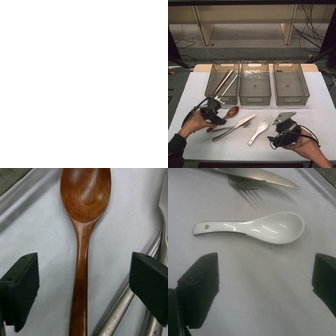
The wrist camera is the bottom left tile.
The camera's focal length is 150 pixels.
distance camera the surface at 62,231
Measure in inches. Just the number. 5.1
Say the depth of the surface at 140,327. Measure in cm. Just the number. 13.0
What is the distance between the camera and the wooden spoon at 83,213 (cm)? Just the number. 12.0
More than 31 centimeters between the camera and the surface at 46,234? No
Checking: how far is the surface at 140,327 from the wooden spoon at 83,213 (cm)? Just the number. 10.6
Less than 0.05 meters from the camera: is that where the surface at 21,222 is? No
